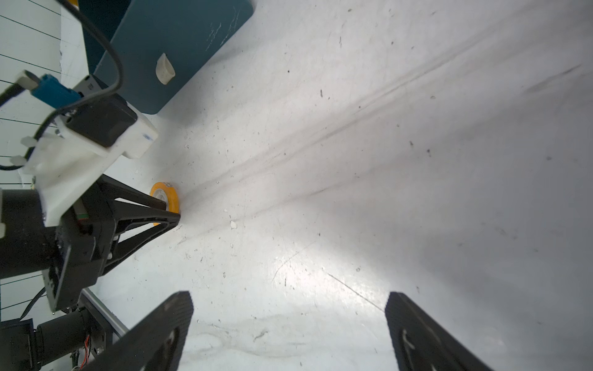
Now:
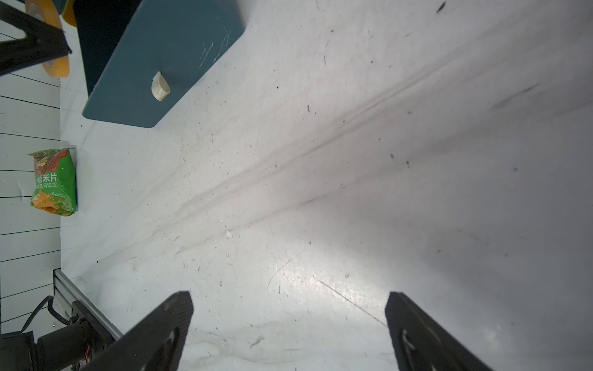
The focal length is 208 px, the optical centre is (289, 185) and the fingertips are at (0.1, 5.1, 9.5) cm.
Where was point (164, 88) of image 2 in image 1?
[169, 71]
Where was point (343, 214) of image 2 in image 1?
[356, 205]
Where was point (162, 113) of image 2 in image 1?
[167, 97]
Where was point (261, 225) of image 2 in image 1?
[268, 215]
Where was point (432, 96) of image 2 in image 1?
[459, 79]
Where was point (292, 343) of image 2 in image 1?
[297, 337]
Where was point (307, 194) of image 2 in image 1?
[317, 184]
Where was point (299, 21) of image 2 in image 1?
[314, 1]
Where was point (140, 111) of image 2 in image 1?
[144, 95]
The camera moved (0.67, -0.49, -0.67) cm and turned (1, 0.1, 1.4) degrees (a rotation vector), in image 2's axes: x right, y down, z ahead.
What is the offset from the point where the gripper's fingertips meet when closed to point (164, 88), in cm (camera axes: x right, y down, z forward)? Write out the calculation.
Match in image 1: (169, 71)
Lens distortion: small, but non-square pixels can throw off triangulation
Depth ≈ 19.6 cm
Right of the camera ≈ -11.8 cm
Down from the camera ≈ -8.5 cm
Offset = (right, down, depth) − fingertips = (-11.8, -8.5, 19.6) − (0.1, 5.1, 9.5) = (-11.9, -13.6, 10.1) cm
If I closed now, would that point be between the fingertips? no
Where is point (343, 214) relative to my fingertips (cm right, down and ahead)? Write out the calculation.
Match in image 1: (356, 205)
Lens distortion: small
With the camera's turn undone = (356, 205) rotated by (-1, -0.1, -1.4) degrees = (356, 207)
Parallax in x = 356 − 343 = 13 px
Pixels from centre = 356 − 289 = 67 px
Depth = (focal length × move right − pixels from centre × move ahead) ÷ parallax = (208 × 0.67 − 67 × (-0.67)) ÷ 13 = (139.36 − (-44.89)) ÷ 13 = 184.25 ÷ 13 = 14.2 cm
Right of the camera ≈ 3.7 cm
Down from the camera ≈ 1.8 cm
Offset = (right, down, depth) − fingertips = (3.7, 1.8, 14.2) − (0.1, 5.1, 9.5) = (3.6, -3.3, 4.7) cm
If I closed now, would that point be between the fingertips? no
